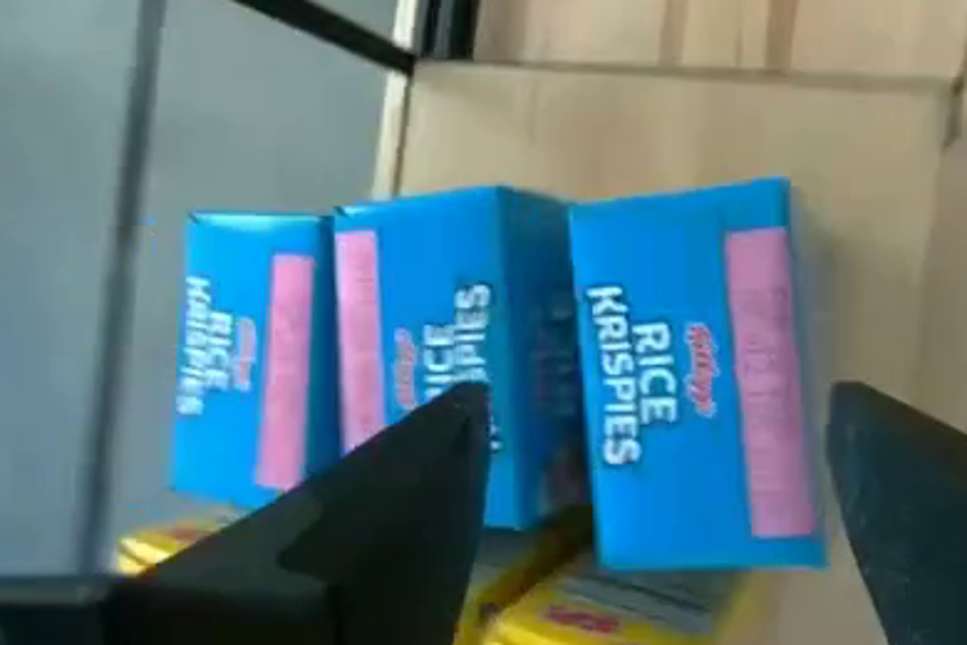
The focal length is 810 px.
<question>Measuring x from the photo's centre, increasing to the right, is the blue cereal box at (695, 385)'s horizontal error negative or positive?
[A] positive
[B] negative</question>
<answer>A</answer>
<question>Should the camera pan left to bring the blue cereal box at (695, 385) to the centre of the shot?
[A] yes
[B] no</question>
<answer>B</answer>
